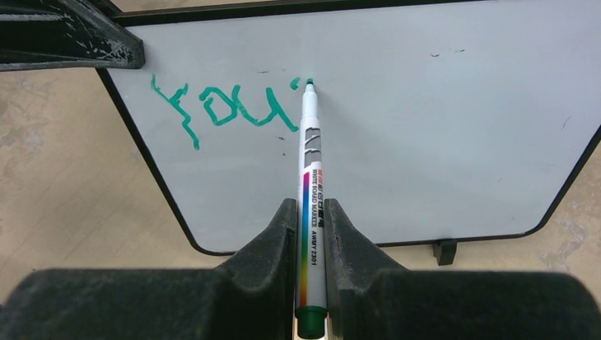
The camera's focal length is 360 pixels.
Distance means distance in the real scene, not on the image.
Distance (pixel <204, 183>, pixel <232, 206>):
3.0 centimetres
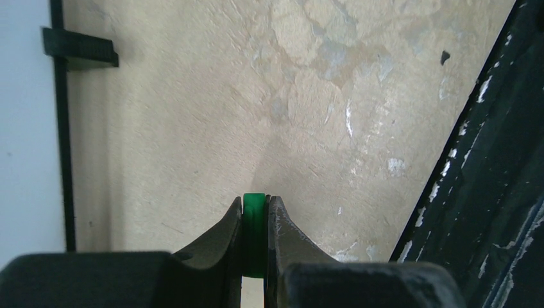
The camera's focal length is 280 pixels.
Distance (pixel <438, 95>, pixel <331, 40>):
7.4 centimetres
